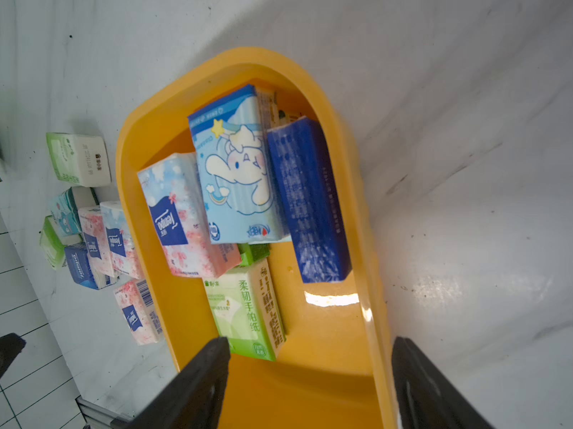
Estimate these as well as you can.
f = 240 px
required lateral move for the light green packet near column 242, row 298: left
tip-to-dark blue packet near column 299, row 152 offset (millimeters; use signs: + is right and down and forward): [-6, -63, 46]
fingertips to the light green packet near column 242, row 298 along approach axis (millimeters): 68
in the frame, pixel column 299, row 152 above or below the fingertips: above
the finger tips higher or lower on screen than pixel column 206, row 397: higher
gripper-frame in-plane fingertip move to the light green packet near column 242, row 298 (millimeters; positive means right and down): [-51, 41]
